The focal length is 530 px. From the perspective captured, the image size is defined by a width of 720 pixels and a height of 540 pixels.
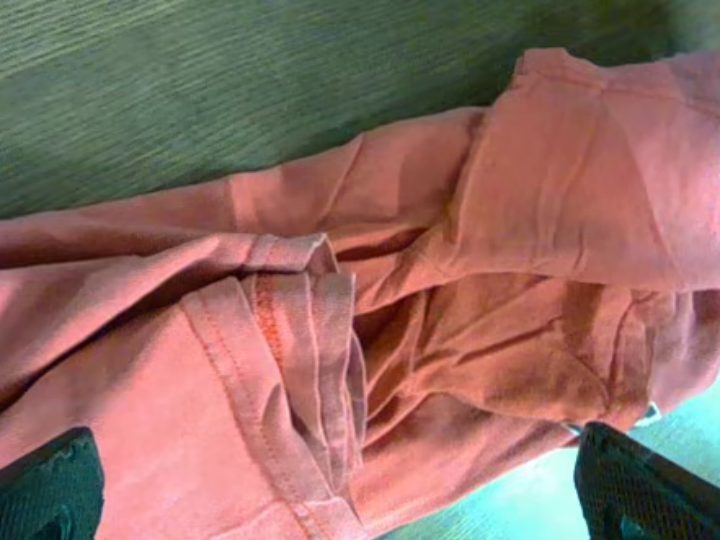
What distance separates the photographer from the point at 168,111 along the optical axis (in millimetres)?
215

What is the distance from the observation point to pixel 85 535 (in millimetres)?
88

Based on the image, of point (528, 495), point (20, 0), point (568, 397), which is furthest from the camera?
point (528, 495)

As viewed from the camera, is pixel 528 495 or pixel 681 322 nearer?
pixel 681 322

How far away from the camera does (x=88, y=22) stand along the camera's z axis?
0.660ft

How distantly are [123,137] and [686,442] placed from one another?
386 mm

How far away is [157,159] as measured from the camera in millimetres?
214

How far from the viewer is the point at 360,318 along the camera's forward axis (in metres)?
0.24

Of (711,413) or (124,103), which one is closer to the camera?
(124,103)

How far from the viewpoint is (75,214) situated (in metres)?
0.20

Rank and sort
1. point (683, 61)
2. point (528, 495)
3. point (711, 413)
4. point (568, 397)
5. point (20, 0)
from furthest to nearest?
point (711, 413) > point (528, 495) > point (683, 61) > point (568, 397) > point (20, 0)

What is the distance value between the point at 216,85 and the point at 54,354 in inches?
4.91

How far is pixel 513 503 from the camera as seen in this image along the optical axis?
0.30 metres

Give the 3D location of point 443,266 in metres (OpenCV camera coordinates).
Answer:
(0.035, -0.001, 0.226)

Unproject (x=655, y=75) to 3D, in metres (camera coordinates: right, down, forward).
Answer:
(0.146, -0.097, 0.266)

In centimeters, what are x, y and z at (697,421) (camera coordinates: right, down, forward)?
(22.7, 10.2, 36.2)

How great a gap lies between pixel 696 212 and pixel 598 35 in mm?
118

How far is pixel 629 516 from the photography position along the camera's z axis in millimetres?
81

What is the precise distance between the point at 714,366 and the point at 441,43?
230mm

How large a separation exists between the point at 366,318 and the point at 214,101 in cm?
11.4

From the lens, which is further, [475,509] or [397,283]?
[475,509]

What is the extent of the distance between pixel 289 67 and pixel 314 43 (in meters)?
0.02

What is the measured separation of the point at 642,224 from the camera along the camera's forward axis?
259 millimetres
